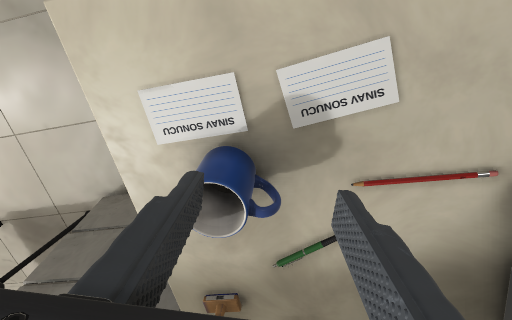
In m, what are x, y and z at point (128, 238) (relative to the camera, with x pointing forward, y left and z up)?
(0.120, 0.045, -0.027)

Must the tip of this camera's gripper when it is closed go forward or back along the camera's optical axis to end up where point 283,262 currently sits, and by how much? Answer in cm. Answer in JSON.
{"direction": "forward", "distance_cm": 31.8}

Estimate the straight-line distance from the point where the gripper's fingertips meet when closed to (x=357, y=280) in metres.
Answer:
0.075

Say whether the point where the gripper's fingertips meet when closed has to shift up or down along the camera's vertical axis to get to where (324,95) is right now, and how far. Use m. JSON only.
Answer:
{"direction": "up", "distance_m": 0.100}

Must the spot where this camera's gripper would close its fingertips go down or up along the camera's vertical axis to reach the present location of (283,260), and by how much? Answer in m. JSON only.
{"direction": "down", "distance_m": 0.131}

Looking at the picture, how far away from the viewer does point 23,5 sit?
117.8 centimetres

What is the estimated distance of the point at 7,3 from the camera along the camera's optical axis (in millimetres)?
1181

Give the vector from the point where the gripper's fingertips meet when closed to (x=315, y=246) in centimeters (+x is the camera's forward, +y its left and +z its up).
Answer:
(29.8, -8.0, -10.4)

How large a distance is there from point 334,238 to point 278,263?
9.8 cm

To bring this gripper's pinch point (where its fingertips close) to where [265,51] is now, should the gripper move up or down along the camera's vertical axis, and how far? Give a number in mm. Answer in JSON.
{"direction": "up", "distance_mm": 148}

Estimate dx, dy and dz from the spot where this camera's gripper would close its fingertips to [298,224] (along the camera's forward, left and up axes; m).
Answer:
(0.293, -0.054, -0.070)

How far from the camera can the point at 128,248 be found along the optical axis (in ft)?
0.374

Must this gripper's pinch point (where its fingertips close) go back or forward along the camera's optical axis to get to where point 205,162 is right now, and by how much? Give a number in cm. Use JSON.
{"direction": "forward", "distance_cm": 21.1}

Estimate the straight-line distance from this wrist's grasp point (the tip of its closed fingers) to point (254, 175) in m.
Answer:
0.239

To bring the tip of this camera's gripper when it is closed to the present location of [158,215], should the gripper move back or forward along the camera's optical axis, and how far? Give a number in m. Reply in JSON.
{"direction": "back", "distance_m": 0.067}

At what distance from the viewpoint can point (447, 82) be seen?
0.383m

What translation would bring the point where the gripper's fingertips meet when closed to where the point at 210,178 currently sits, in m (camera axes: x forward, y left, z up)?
(0.166, 0.057, 0.004)

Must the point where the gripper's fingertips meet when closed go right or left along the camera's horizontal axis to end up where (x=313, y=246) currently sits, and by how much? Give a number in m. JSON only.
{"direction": "right", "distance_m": 0.077}
